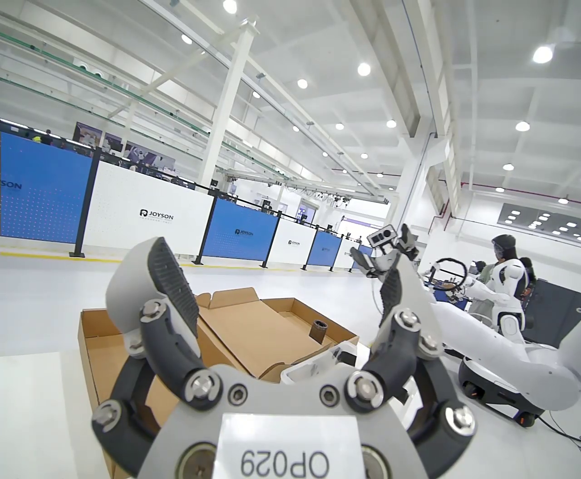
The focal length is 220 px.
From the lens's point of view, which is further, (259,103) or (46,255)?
(259,103)

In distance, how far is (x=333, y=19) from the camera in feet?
10.647

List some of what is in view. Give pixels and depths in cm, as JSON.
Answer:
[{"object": "dark sleeve", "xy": [318, 329], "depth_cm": 72.6}]

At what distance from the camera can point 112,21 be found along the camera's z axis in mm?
3699

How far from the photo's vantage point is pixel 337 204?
23.975 ft

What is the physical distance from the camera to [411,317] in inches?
3.17

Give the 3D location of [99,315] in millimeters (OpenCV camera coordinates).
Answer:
(-384, 147, 437)

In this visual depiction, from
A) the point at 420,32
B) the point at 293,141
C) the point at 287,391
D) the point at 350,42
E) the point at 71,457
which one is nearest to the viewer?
the point at 287,391

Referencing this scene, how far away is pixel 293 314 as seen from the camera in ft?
3.079

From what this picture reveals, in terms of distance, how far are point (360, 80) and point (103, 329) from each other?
5700 mm

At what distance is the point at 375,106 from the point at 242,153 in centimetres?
352.8

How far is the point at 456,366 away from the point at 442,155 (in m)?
5.207

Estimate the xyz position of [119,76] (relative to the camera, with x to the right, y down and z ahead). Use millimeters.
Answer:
(-3604, -3715, 4467)

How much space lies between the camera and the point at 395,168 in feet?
24.618

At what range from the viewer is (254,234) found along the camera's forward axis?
155.25 inches

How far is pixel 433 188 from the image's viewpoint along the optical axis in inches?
293.59

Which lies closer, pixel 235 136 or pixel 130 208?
pixel 130 208

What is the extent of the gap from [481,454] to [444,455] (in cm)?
220.4
